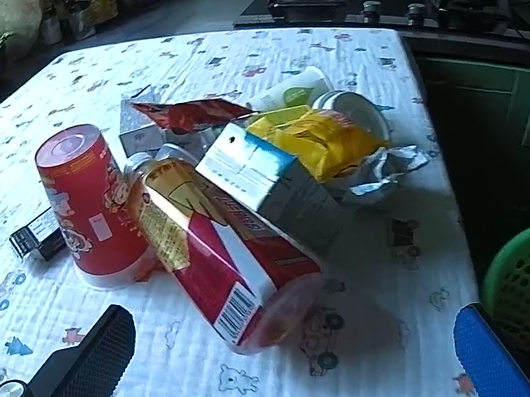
With the camera held level facing north, which way from centre lies the upside-down red cup, east or west?
west

To slide the upside-down red cup toward the centre of the photo, which side of it should I push, right or left?
left

